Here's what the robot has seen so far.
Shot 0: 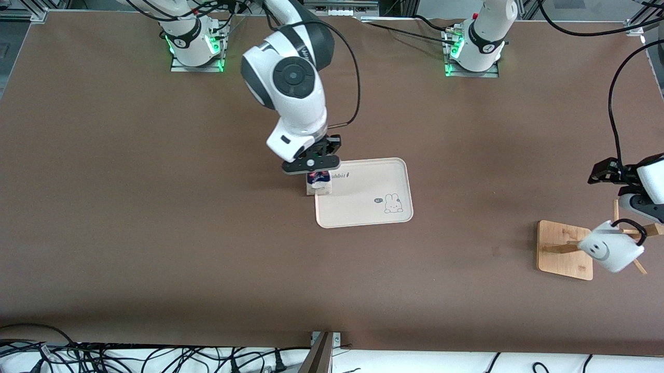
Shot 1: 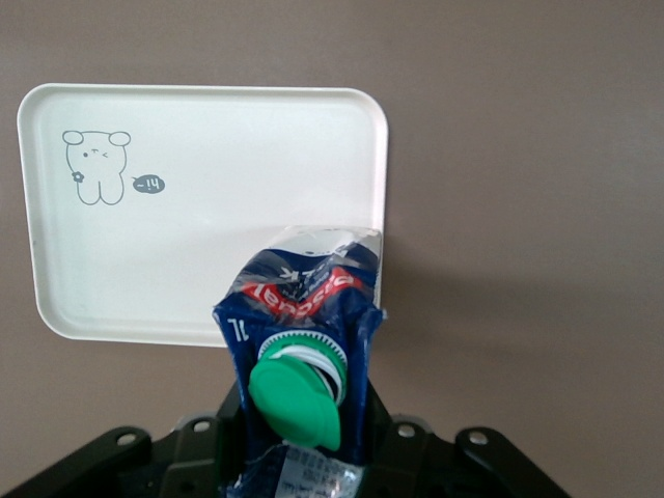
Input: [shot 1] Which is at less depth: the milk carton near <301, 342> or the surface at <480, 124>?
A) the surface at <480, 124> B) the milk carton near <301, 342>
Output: B
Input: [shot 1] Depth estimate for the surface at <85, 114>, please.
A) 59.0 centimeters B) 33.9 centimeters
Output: B
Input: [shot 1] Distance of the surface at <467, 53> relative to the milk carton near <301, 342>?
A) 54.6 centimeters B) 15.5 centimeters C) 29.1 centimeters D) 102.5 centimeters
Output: C
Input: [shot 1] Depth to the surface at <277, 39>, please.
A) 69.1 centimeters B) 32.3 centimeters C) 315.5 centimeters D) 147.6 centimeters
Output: B
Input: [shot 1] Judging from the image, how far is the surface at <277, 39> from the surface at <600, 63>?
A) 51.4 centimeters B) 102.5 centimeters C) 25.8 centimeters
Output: C
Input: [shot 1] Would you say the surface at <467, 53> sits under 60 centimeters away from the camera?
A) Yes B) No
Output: A
